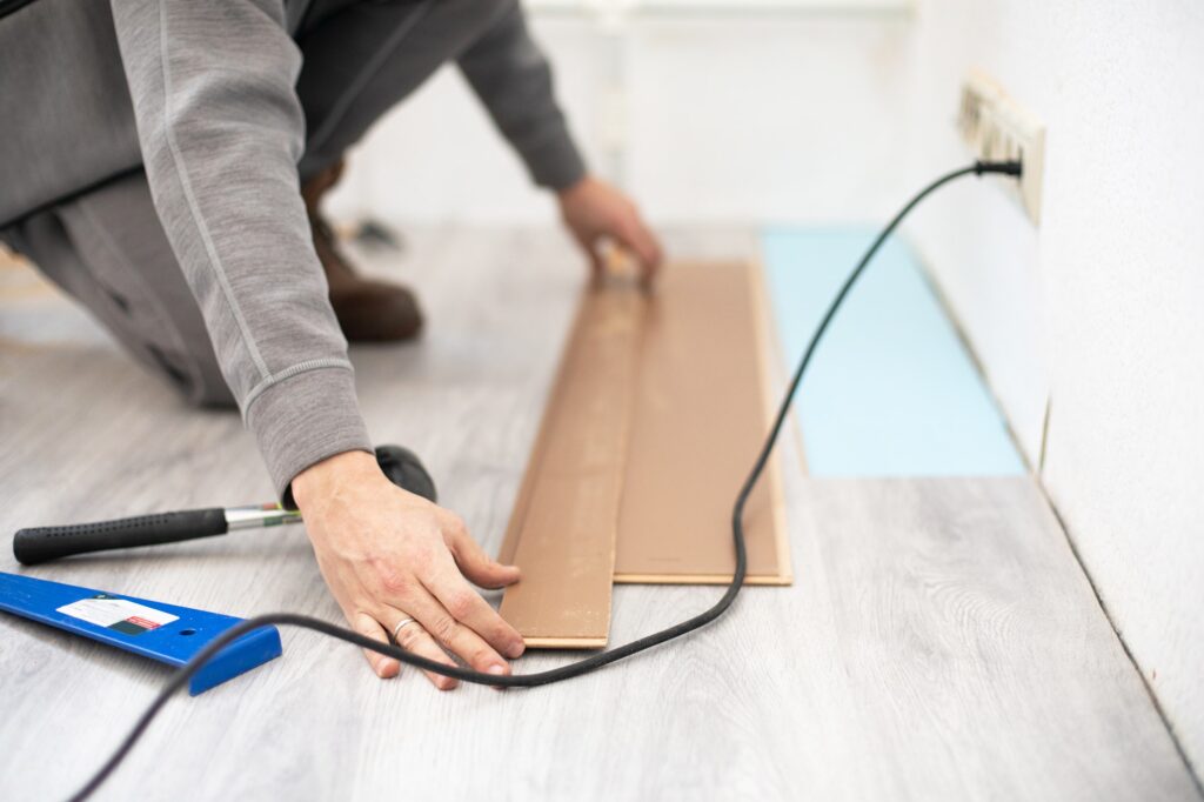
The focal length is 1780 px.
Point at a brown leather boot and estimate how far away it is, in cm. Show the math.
Location: (356, 291)
Edge pixels: (306, 182), (393, 341)
Apparent span = √((393 - 306)² + (341 - 182)²) = 181 px
Actual span ≈ 24.0 cm
Depth = focal length × actual span / apparent span = 1780 × 24.0 / 181 = 236.0 cm
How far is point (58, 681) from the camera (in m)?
1.58
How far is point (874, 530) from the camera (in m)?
1.81
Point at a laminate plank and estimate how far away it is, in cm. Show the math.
Location: (575, 483)
Edge pixels: (547, 646), (611, 292)
Apparent span = √((611 - 547)² + (646 - 292)²) = 360 px
Actual span ≈ 38.1 cm
Depth = focal length × actual span / apparent span = 1780 × 38.1 / 360 = 188.4 cm
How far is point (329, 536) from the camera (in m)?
1.59
